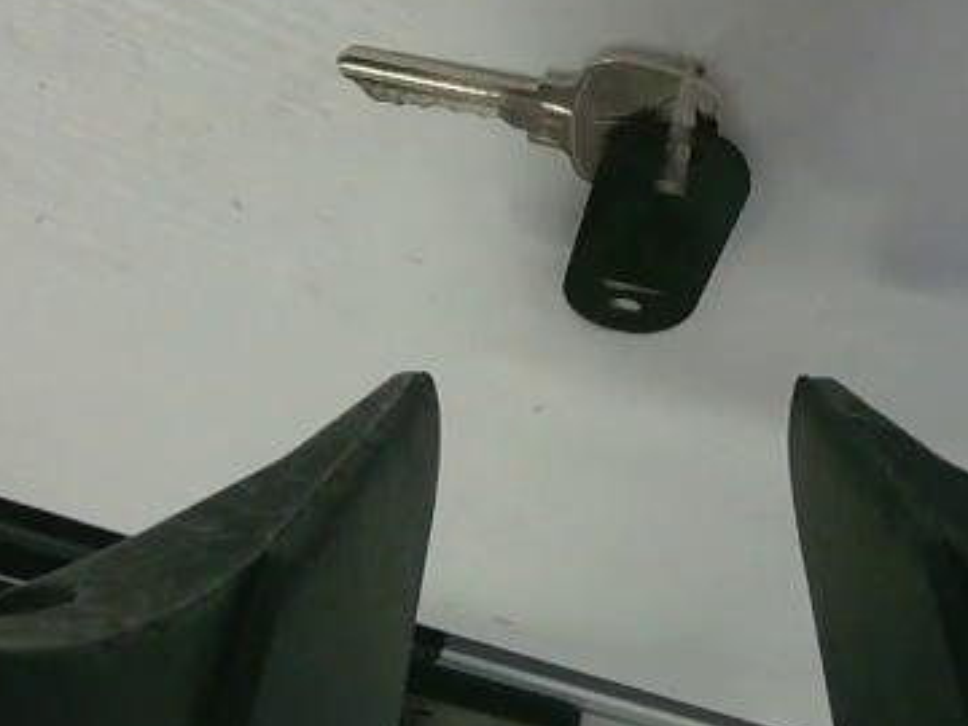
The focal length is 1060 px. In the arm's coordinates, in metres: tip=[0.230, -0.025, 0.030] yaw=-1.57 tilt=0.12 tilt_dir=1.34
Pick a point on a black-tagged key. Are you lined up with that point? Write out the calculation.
Black-tagged key: at (646, 251)
Where the gripper would land: (630, 277)
Offset right in the picture ≈ 0.002 m
Offset up in the picture ≈ 0.007 m
Picture right, in the arm's axes = (cos(yaw), sin(yaw)) = (cos(-1.57), sin(-1.57)) = (0.001, -1.000)
Picture up, in the arm's axes = (-sin(yaw), cos(yaw)) = (1.000, 0.001)
Move = offset right × picture right + offset up × picture up = 0.002 × (0.001, -1.000) + 0.007 × (1.000, 0.001) = (0.007, -0.002) m
Goal = tip + move = (0.230, -0.025) + (0.007, -0.002) = (0.237, -0.027) m
Distance to move = √(0.007² + (-0.002)²) = 0.007 m
Lined up (within 0.02 m)? 0.007 < 0.02, so yes
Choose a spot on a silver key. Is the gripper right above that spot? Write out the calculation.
Silver key: at (568, 111)
Where the gripper would land: (630, 277)
Offset right in the picture ≈ -0.010 m
Offset up in the picture ≈ 0.029 m
Picture right, in the arm's axes = (cos(yaw), sin(yaw)) = (cos(-1.57), sin(-1.57)) = (0.001, -1.000)
Picture up, in the arm's axes = (-sin(yaw), cos(yaw)) = (1.000, 0.001)
Move = offset right × picture right + offset up × picture up = -0.010 × (0.001, -1.000) + 0.029 × (1.000, 0.001) = (0.029, 0.010) m
Goal = tip + move = (0.230, -0.025) + (0.029, 0.010) = (0.259, -0.015) m
Distance to move = √(0.029² + 0.010²) = 0.031 m
Lined up (within 0.02 m)? 0.031 ≥ 0.02, so no
